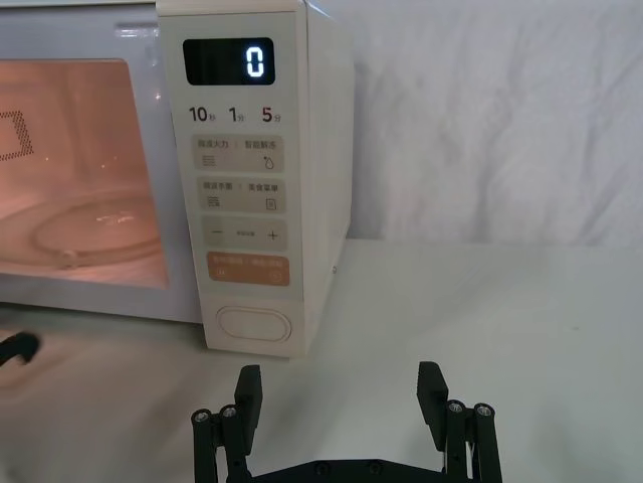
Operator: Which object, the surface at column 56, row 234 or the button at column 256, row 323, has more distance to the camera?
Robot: surface at column 56, row 234
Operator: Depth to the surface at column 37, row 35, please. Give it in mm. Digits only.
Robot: 232
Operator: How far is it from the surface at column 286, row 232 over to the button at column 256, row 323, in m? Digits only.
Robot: 0.079
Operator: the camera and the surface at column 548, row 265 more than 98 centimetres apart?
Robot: No
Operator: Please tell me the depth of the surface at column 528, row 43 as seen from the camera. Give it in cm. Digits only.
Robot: 49.5
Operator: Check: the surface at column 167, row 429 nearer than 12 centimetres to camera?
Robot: No
